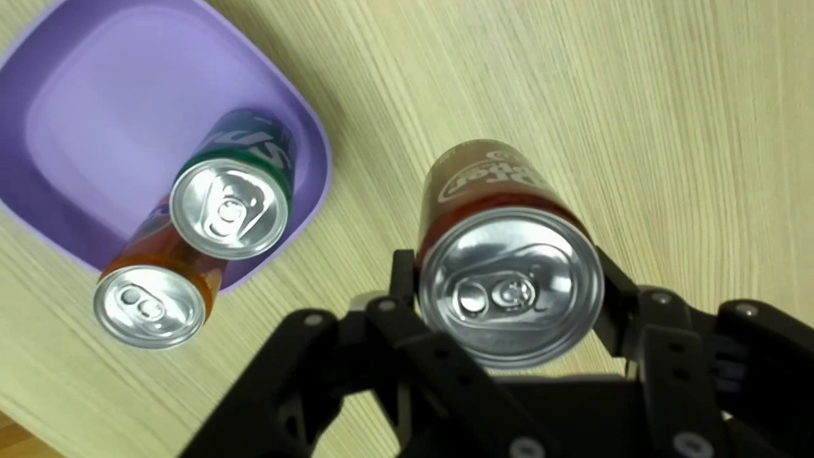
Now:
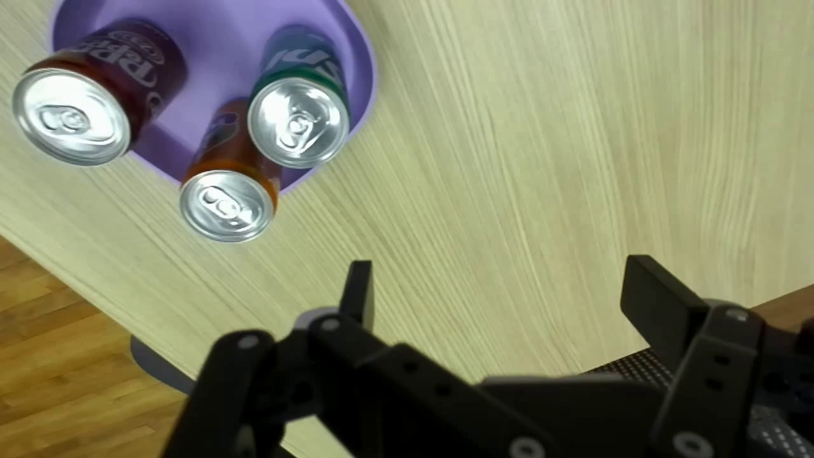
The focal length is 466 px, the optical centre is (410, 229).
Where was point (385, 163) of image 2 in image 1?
[350, 251]
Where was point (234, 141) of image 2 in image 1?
[163, 232]
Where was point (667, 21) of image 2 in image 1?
[636, 97]
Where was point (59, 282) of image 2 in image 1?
hidden
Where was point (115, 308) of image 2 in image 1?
[45, 427]
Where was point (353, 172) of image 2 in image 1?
[315, 262]
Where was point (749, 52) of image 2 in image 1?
[725, 125]
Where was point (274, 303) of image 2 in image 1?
hidden
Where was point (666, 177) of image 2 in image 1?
[657, 256]
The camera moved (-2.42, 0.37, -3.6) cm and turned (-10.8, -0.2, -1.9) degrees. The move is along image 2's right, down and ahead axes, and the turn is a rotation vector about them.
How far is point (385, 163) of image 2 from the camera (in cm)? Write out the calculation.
In image 1: (350, 251)
Lens distortion: small
With the camera's turn undone = (350, 251) rotated by (10.8, 0.2, 1.9) degrees = (352, 161)
Disparity in x = 352 - 385 = -33 px
Pixels from centre = 352 - 410 = -58 px
Depth = (focal length · move right - pixels from centre · move ahead) / disparity = (466 · (-2.42) - (-58) · (-3.6)) / (-33) = (-1127.72 - 208.8) / (-33) = -1336.52 / (-33) = 40.5 cm
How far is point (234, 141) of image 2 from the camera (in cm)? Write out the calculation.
In image 1: (163, 232)
Lens distortion: small
With the camera's turn undone = (163, 232) rotated by (10.8, 0.2, 1.9) degrees = (162, 135)
Disparity in x = 162 - 234 = -72 px
Pixels from centre = 162 - 410 = -248 px
Depth = (focal length · move right - pixels from centre · move ahead) / disparity = (466 · (-2.42) - (-248) · (-3.6)) / (-72) = (-1127.72 - 892.8) / (-72) = -2020.52 / (-72) = 28.1 cm
